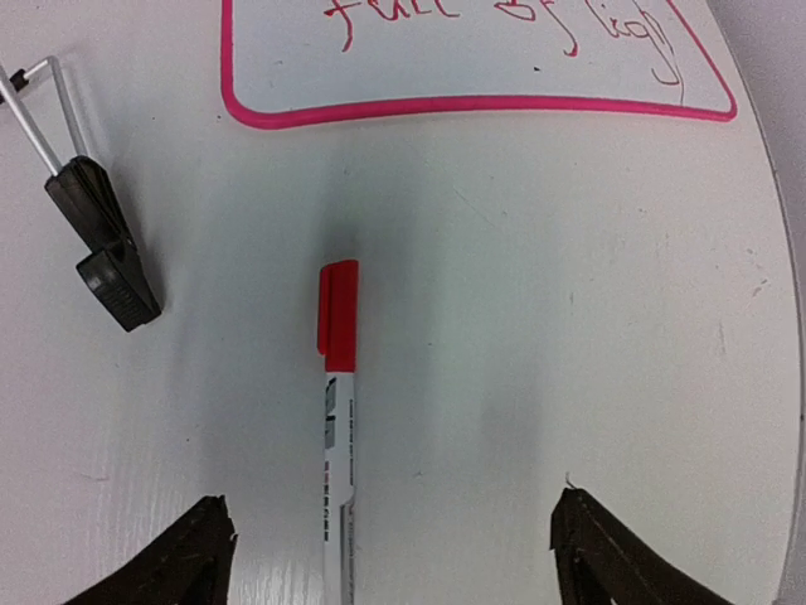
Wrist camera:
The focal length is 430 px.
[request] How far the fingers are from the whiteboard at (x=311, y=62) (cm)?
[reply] approx 19.6 cm
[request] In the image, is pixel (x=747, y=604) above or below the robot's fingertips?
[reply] In the image, pixel (x=747, y=604) is below the robot's fingertips.
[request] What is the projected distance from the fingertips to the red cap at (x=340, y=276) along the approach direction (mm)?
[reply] Approx. 87 mm.
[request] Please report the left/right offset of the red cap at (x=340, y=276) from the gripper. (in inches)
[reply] Just about 0.7 in left.
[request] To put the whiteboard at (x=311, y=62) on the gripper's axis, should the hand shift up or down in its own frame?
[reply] The gripper should go up.
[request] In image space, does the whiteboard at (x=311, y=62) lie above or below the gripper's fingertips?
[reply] The whiteboard at (x=311, y=62) appears above the gripper's fingertips in the photo.
